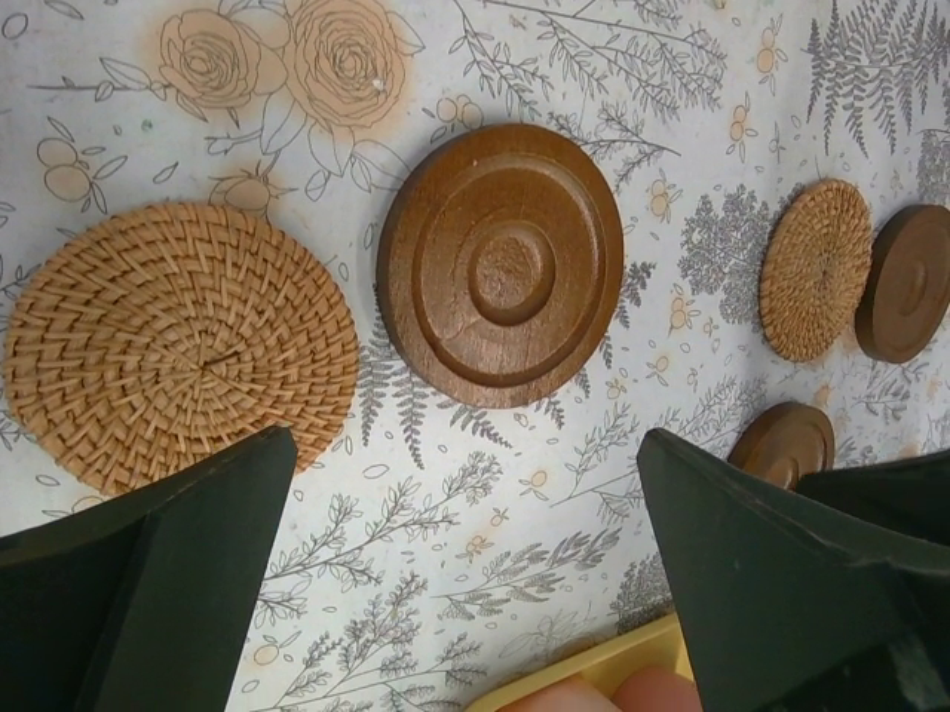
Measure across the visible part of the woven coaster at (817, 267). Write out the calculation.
Physical size ~ 10.4 cm
Edge pixels: (788, 358), (842, 182)
Size in pixels = sqrt((842 - 788)**2 + (358 - 182)**2) = 184 px
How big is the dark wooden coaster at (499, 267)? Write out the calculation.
Physical size ~ 10.6 cm
Edge pixels: (500, 126), (500, 407)
Size in pixels = 407 - 126 = 281 px
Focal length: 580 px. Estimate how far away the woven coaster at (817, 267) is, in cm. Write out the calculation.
Distance = focal length * physical size / size in pixels = 580 * 10.4 / 184 = 32.8 cm
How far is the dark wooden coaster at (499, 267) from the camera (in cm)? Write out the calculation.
Distance = focal length * physical size / size in pixels = 580 * 10.6 / 281 = 21.9 cm
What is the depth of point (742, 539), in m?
0.09
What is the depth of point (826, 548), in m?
0.07
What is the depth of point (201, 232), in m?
0.17
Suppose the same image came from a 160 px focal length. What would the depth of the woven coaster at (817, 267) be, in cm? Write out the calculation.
Distance = focal length * physical size / size in pixels = 160 * 10.4 / 184 = 9.0 cm
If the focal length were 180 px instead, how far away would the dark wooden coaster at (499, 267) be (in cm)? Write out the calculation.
Distance = focal length * physical size / size in pixels = 180 * 10.6 / 281 = 6.8 cm
